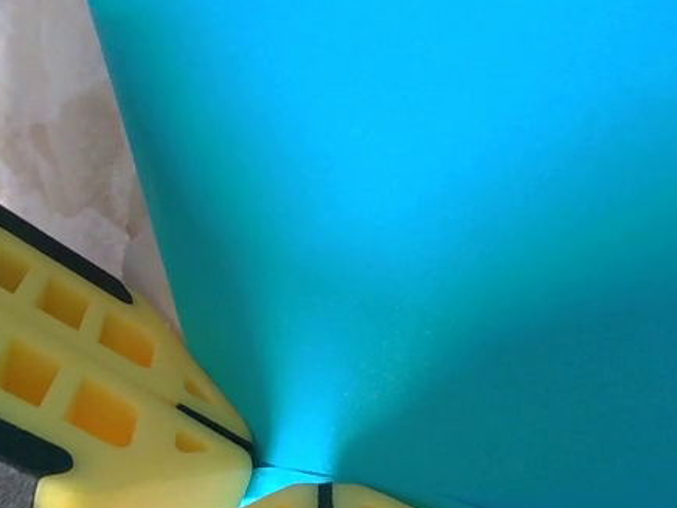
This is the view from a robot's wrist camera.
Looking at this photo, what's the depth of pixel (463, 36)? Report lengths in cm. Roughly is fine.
7 cm
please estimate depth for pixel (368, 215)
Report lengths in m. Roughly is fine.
0.08 m
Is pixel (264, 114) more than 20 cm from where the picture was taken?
no
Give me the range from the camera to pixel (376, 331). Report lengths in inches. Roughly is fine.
3 in
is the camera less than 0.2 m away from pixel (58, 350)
yes
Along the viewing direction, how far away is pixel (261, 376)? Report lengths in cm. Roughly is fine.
10 cm
